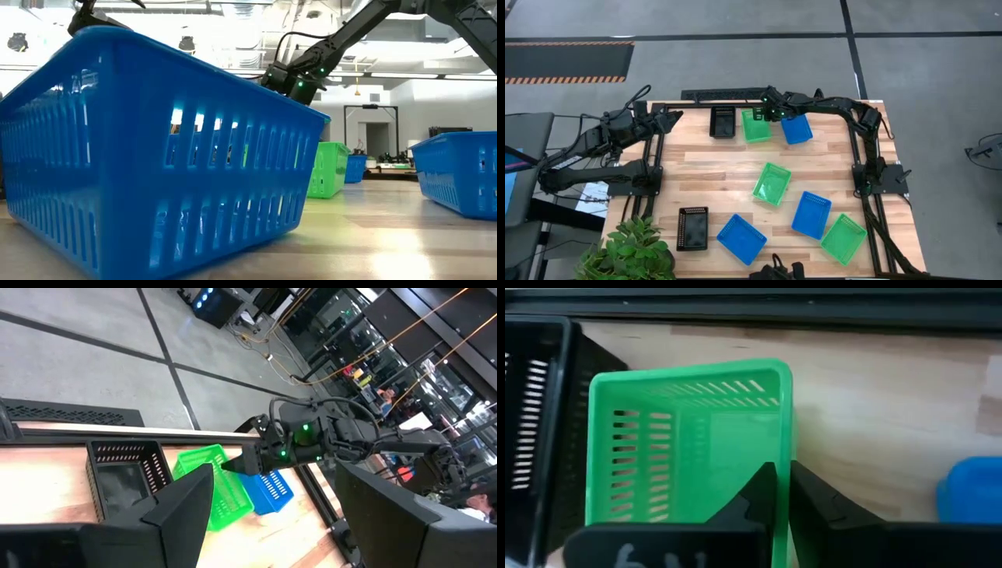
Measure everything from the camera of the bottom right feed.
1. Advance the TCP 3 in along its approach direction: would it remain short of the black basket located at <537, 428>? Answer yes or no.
yes
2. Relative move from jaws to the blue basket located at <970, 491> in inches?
3.5 in to the right, 0.5 in down, 0.1 in forward
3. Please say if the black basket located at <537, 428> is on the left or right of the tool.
left
